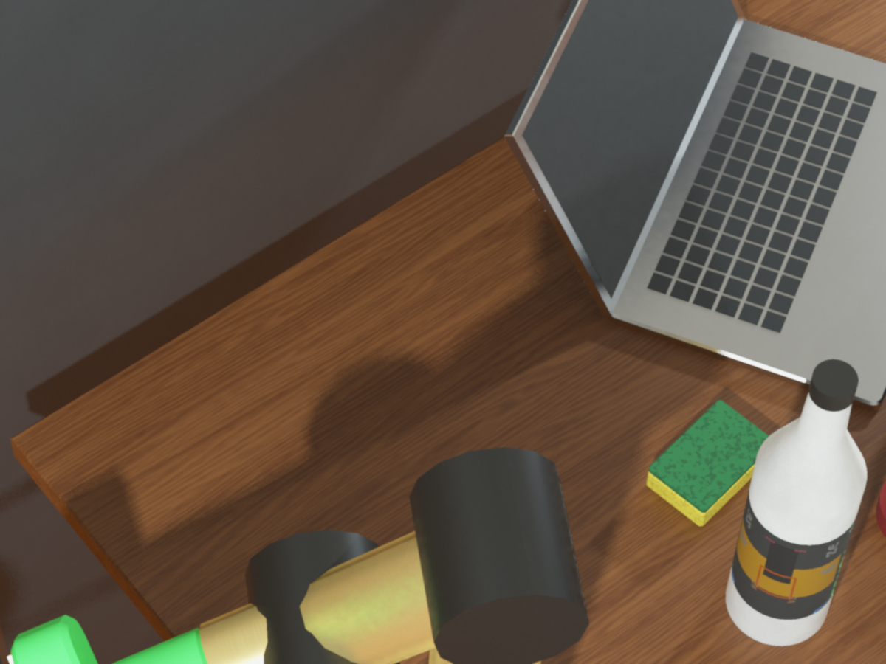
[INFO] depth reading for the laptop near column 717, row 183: 218 cm
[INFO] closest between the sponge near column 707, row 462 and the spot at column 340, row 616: the spot at column 340, row 616
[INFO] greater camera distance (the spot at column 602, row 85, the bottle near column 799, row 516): the spot at column 602, row 85
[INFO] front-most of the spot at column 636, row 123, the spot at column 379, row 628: the spot at column 379, row 628
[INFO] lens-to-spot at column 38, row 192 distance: 200 cm
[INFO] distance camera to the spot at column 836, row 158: 219 cm
